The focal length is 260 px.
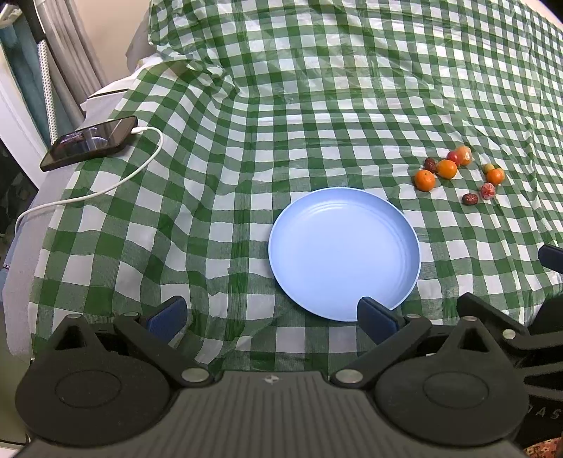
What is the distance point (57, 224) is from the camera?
212mm

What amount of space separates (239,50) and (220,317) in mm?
571

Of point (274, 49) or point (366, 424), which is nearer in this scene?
point (366, 424)

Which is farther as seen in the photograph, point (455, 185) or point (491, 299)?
point (455, 185)

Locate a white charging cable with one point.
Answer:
[118, 184]

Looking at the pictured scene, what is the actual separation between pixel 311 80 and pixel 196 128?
30.5cm

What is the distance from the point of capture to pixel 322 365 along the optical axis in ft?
0.871

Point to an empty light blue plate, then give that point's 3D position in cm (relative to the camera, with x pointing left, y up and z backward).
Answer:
[344, 254], at (-9.4, -2.7, -33.8)

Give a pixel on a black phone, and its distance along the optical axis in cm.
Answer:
(89, 142), 27.9 cm

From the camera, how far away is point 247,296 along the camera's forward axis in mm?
308

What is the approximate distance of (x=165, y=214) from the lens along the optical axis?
0.302 metres

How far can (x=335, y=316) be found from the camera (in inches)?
11.19

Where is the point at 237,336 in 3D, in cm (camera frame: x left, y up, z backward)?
(4.1, -11.8, -28.2)

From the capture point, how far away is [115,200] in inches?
10.19

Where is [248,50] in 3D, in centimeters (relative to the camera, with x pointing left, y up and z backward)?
(5.9, 42.9, -50.2)

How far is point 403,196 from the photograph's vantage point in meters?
0.387

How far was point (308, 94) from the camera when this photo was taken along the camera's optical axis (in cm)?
55.4

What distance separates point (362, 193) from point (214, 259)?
0.764 feet

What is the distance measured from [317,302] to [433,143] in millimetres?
420

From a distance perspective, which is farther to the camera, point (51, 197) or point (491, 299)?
point (491, 299)
